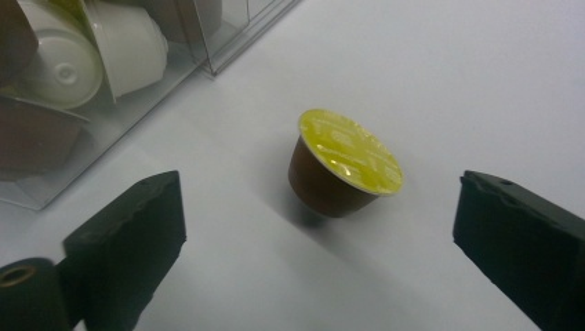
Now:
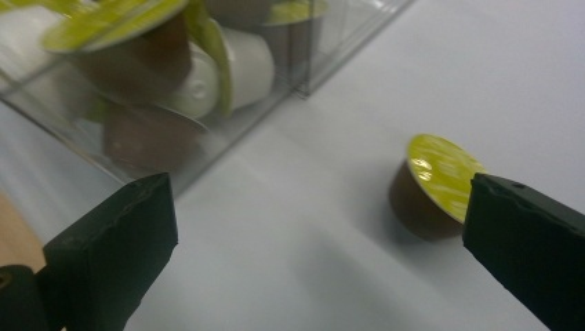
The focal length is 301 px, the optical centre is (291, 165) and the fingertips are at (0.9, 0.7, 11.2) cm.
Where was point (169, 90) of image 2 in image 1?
[10, 76]
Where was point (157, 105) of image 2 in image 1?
[7, 96]
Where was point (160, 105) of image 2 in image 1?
[10, 96]
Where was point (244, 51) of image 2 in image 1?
[119, 28]
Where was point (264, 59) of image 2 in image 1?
[146, 37]
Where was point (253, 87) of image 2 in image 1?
[139, 69]
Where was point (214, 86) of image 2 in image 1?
[91, 68]
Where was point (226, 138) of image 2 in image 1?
[122, 125]
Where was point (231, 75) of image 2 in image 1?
[101, 56]
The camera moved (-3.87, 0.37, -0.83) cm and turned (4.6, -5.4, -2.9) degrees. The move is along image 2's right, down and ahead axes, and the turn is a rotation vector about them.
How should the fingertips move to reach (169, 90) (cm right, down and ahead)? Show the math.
In image 1: (10, 76)
Lens distortion: small
Corrected for the turn = (10, 76) rotated by (-4.6, 5.4, 2.9) degrees = (68, 95)
Shift in x = 68 - 169 = -101 px
Pixels from centre = 68 - 291 = -223 px
Depth = (focal length * move right - pixels from centre * move ahead) / shift = (301 * (-3.87) - (-223) * (-0.83)) / (-101) = (-1164.87 - 185.09) / (-101) = -1349.96 / (-101) = 13.4 cm
Right of the camera = (x - centre x) * depth / focal length = (169 - 291) * 13.4 / 301 = -5.4 cm
Down from the camera = (y - centre y) * depth / focal length = (90 - 165) * 13.4 / 301 = -3.3 cm
Offset = (right, down, depth) - fingertips = (-5.4, -3.3, 13.4) - (0.9, 0.7, 11.2) = (-6.3, -4.0, 2.2) cm
Between the fingers? no
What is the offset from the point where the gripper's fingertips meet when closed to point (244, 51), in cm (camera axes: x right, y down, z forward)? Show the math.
In image 1: (119, 28)
Lens distortion: small
Corrected for the turn = (119, 28) rotated by (-4.6, 5.4, 2.9) degrees = (165, 55)
Shift in x = 165 - 244 = -79 px
Pixels from centre = 165 - 291 = -126 px
Depth = (focal length * move right - pixels from centre * move ahead) / shift = (301 * (-3.87) - (-126) * (-0.83)) / (-79) = (-1164.87 - 104.58) / (-79) = -1269.45 / (-79) = 16.1 cm
Right of the camera = (x - centre x) * depth / focal length = (244 - 291) * 16.1 / 301 = -2.5 cm
Down from the camera = (y - centre y) * depth / focal length = (51 - 165) * 16.1 / 301 = -6.1 cm
Offset = (right, down, depth) - fingertips = (-2.5, -6.1, 16.1) - (0.9, 0.7, 11.2) = (-3.4, -6.8, 4.9) cm
Between the fingers? no
